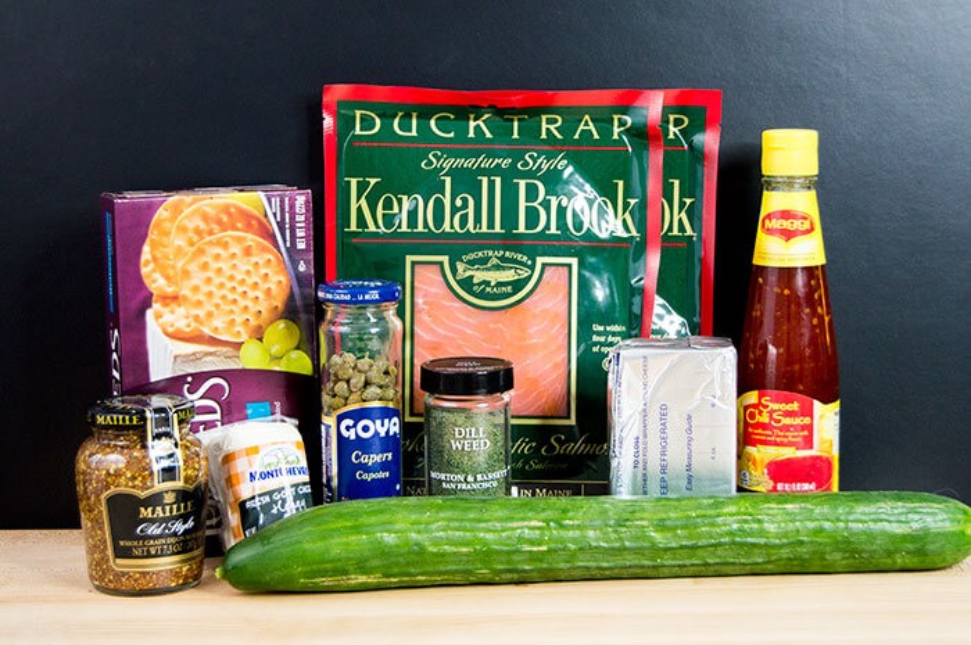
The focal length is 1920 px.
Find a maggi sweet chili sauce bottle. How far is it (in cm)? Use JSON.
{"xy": [788, 334], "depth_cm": 109.1}
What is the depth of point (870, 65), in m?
1.131
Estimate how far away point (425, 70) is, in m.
1.128
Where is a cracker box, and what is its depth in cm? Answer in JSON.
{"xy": [215, 300], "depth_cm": 109.6}
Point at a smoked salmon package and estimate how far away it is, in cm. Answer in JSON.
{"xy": [526, 243], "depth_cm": 113.4}
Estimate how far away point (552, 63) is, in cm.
112.9
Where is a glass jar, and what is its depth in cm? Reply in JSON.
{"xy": [359, 389], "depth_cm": 107.8}
